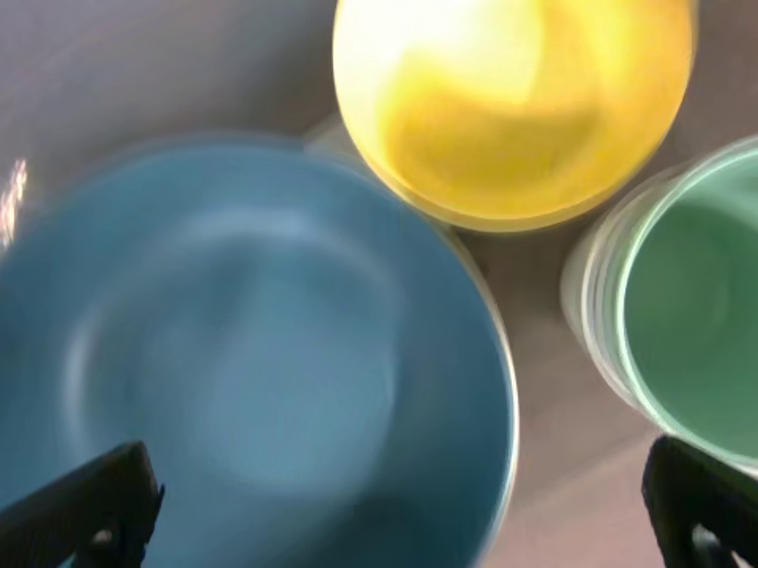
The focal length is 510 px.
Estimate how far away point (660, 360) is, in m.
0.23
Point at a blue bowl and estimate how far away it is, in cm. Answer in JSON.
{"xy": [234, 316], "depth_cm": 23.0}
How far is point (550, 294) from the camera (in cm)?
24.0
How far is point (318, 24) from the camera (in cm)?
24.4
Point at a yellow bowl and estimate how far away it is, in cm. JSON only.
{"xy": [510, 95], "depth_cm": 22.4}
